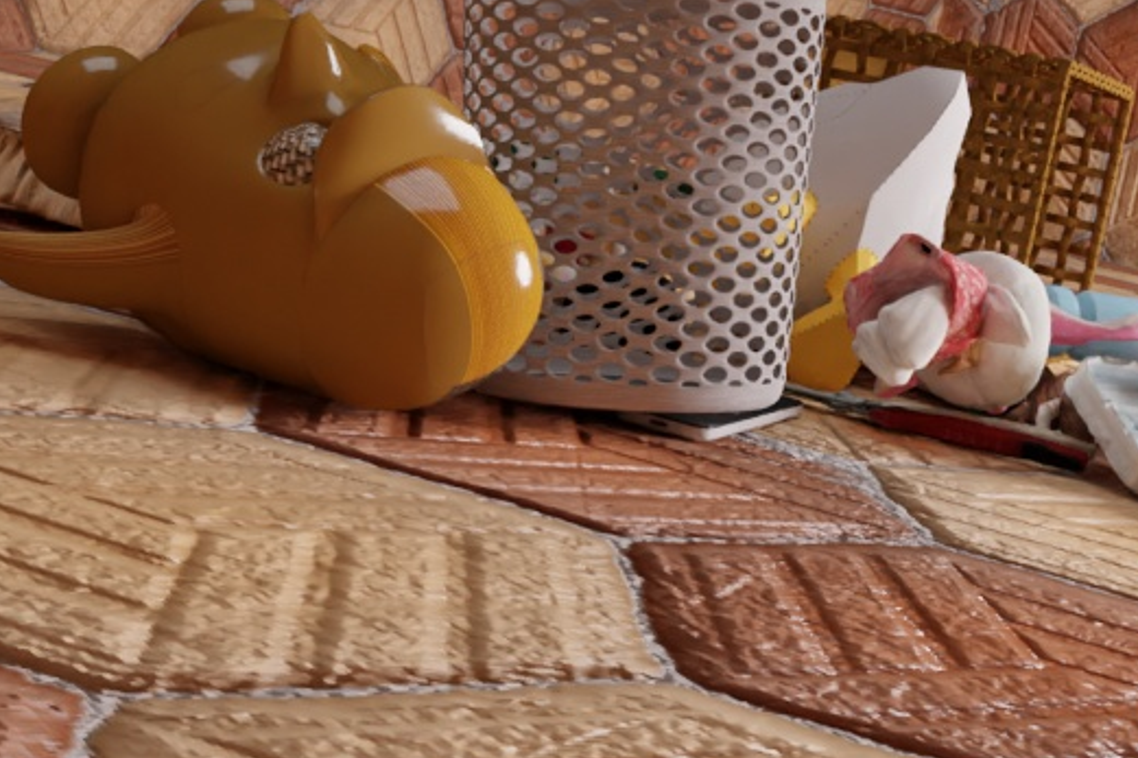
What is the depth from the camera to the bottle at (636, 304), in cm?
104.1
